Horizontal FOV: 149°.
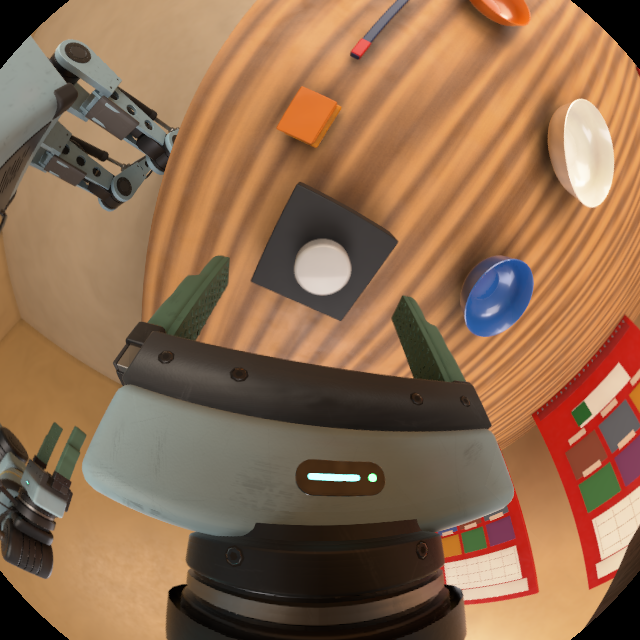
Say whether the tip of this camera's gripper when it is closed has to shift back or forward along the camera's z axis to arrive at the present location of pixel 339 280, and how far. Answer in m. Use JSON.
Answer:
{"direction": "forward", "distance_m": 0.105}

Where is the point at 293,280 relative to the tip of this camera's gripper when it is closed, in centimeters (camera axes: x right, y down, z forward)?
(-2.9, -2.8, 13.7)

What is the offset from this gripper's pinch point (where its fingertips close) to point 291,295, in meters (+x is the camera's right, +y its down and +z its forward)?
(-0.033, -0.011, 0.150)

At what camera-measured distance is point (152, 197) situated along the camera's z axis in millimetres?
882

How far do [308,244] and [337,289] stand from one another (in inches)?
2.26

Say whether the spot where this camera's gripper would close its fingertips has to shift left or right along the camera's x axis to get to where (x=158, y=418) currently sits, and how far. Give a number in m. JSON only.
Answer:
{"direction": "left", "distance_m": 0.032}

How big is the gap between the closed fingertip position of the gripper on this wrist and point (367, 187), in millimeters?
203

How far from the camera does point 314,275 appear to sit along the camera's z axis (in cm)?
25.2

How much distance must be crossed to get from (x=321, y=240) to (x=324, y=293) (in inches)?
2.27

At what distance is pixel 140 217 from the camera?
93.2 centimetres

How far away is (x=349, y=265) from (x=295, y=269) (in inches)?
2.20

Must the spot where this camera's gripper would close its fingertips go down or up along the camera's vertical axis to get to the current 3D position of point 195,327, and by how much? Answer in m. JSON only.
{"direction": "down", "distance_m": 0.023}

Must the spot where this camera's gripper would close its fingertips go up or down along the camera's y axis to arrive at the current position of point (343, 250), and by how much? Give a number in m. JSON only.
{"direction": "up", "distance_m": 0.051}

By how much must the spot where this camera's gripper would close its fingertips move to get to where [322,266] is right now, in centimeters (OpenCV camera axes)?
(0.5, -3.5, 9.5)

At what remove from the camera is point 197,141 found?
22.7 cm

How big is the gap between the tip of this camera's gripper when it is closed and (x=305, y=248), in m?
0.10

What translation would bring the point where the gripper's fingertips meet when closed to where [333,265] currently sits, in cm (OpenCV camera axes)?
(1.6, -3.6, 9.4)

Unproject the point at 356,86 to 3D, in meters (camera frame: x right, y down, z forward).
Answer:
(0.043, -0.277, 0.194)

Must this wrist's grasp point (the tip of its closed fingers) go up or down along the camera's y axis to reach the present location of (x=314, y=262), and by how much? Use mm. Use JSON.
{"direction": "up", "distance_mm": 39}

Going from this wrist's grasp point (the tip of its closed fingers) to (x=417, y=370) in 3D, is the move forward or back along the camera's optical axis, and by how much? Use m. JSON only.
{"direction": "back", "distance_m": 0.033}
